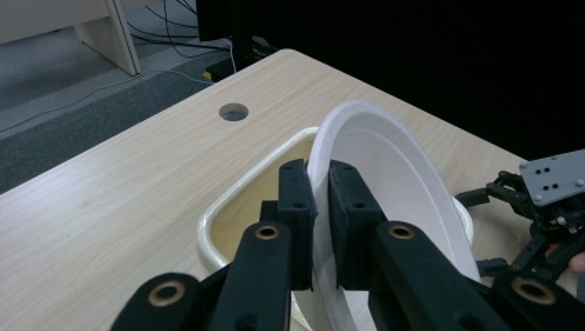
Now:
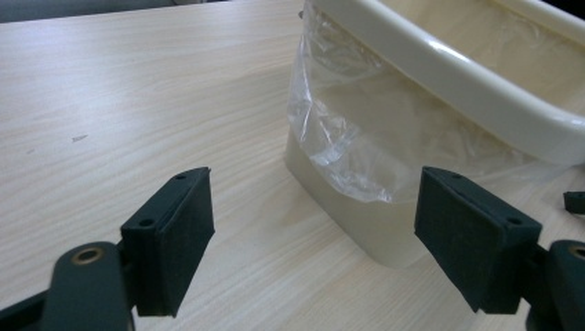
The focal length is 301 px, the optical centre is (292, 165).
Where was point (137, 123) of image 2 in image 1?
[85, 316]
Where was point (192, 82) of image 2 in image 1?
[129, 242]
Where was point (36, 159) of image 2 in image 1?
out of view
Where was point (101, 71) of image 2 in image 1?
[38, 261]
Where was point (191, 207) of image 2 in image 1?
on the gripper
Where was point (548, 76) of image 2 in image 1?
hidden
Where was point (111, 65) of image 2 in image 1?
[47, 250]
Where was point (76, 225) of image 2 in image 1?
out of view
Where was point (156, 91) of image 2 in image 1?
[97, 268]
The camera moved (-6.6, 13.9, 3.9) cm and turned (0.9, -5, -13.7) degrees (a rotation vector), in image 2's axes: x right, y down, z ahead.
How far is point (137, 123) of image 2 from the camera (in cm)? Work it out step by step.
Same point in image 1: (85, 316)
Lens distortion: small
Corrected for the turn = (85, 316) rotated by (-0.9, 5, 13.7) degrees = (92, 265)
Disparity in y = 265 - 123 = 142 px
Pixels from centre = 265 - 165 = 100 px
Depth = (focal length * move down - pixels from centre * move ahead) / disparity = (301 * 13.9 - 100 * 3.9) / 142 = (4183.9 - 390) / 142 = 3793.9 / 142 = 26.7 cm
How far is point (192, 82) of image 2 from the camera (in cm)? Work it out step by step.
Same point in image 1: (129, 242)
Lens distortion: small
Corrected for the turn = (129, 242) rotated by (-0.9, 5, 13.7) degrees = (148, 207)
Disparity in y = 207 - 82 = 125 px
Pixels from centre = 207 - 165 = 42 px
Depth = (focal length * move down - pixels from centre * move ahead) / disparity = (301 * 13.9 - 42 * 3.9) / 125 = (4183.9 - 163.8) / 125 = 4020.1 / 125 = 32.2 cm
